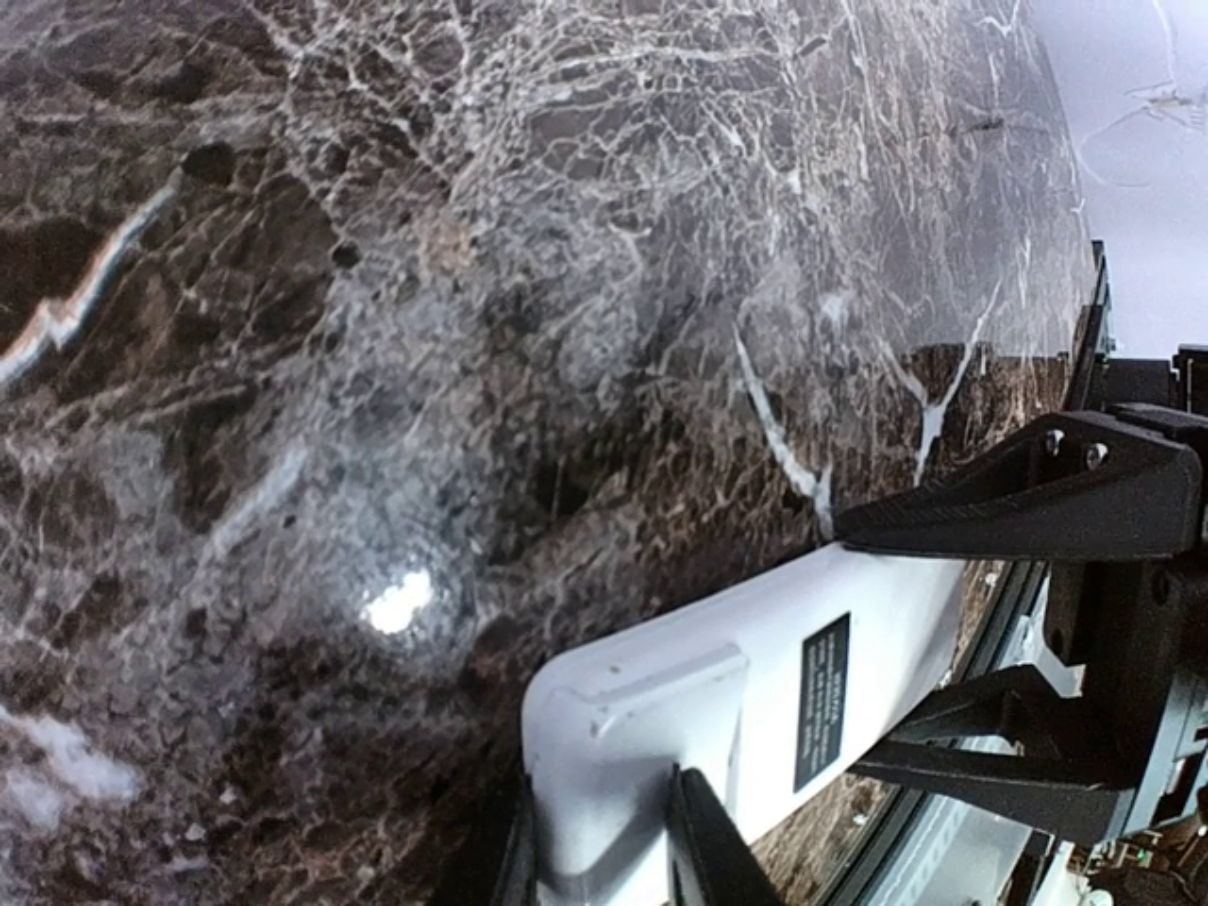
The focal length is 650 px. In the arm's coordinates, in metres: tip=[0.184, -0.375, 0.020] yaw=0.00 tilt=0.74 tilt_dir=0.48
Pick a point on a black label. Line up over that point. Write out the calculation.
Black label: pixel (823, 652)
Going straight down, the gripper lands at: (603, 798)
Offset right in the picture ≈ 0.048 m
Offset up in the picture ≈ 0.014 m
Picture right, in the arm's axes = (cos(yaw), sin(yaw)) = (cos(0.00), sin(0.00)) = (1.000, 0.000)
Picture up, in the arm's axes = (-sin(yaw), cos(yaw)) = (0.000, 1.000)
Move = offset right × picture right + offset up × picture up = 0.048 × (1.000, 0.000) + 0.014 × (0.000, 1.000) = (0.048, 0.014) m
Target = tip + move = (0.184, -0.375) + (0.048, 0.014) = (0.232, -0.361) m
Distance to move = √(0.048² + 0.014²) = 0.050 m
Lined up before the move (within 0.02 m)? 0.050 ≥ 0.02, so no
